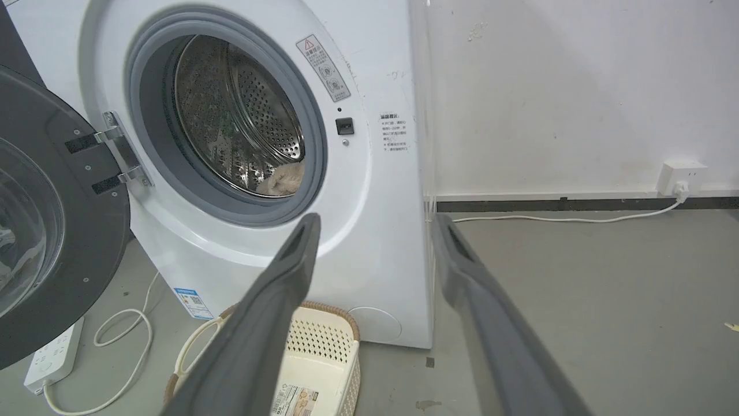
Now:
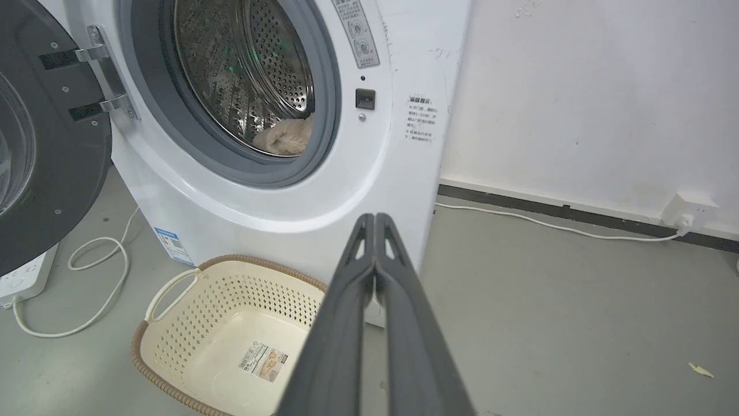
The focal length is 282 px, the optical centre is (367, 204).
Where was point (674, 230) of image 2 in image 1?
[673, 199]
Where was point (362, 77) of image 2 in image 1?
[339, 109]
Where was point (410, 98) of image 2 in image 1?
[380, 116]
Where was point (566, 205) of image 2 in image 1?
[563, 198]
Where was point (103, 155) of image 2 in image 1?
[123, 222]
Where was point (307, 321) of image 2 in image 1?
[332, 354]
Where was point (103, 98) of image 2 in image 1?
[120, 171]
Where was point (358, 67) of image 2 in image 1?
[334, 101]
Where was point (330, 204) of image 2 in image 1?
[332, 228]
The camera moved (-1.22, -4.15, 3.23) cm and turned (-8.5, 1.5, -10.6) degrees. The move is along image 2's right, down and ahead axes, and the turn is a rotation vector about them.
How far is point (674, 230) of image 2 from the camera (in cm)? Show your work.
Match in image 1: (673, 199)
Lens distortion: too large to triangulate
Depth by eye ≈ 76.8 cm
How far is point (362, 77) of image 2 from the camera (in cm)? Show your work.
Match in image 1: (339, 109)
Lens distortion: small
Corrected for the turn = (339, 109) rotated by (8.5, -1.5, 10.6) degrees = (353, 55)
Parallax in y = 55 - 77 = -22 px
Pixels from centre = 55 - 204 = -149 px
Depth = (focal length × move down - pixels from centre × move ahead) / parallax = (282 × (-4.15) - (-149) × 3.23) / (-22) = (-1170.3 - (-481.27)) / (-22) = -689.03 / (-22) = 31.3 cm
